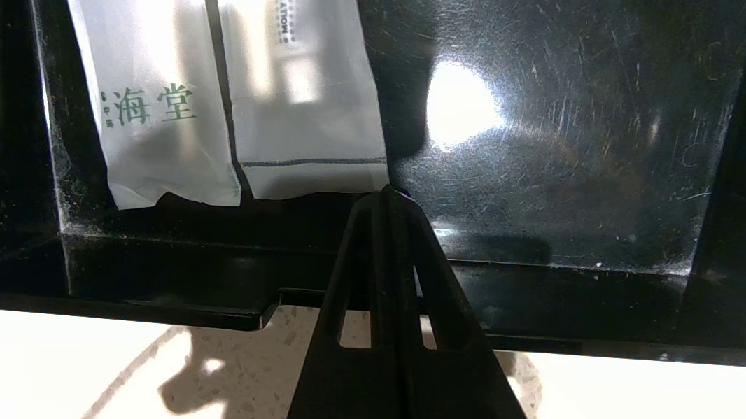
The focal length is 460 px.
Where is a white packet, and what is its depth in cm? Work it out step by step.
Position in the image: (302, 86)
Edges: (230, 90), (371, 72)
Size in the image = √((371 - 230)² + (90 - 72)²) = 142 px
Real size ≈ 4.1 cm
Distance from the camera = focal length · real size / size in the image = 460 · 4.1 / 142 = 13.3 cm
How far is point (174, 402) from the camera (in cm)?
17.3
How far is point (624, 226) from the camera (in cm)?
14.3
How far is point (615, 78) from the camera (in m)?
0.13
